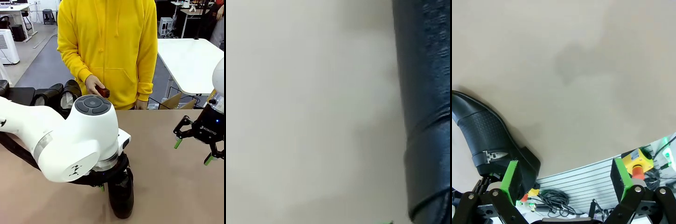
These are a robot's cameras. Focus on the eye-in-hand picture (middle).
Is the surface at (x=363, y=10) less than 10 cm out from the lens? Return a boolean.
false
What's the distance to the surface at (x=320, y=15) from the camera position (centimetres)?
Around 17.6 cm.
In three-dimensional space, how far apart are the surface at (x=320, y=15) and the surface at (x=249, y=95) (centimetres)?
Close to 5.4 cm.
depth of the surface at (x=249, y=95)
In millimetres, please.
188 mm from the camera.
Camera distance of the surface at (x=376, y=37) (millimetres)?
176 mm, roughly.
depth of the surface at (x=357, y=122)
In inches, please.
The camera is 7.3 in from the surface at (x=357, y=122).
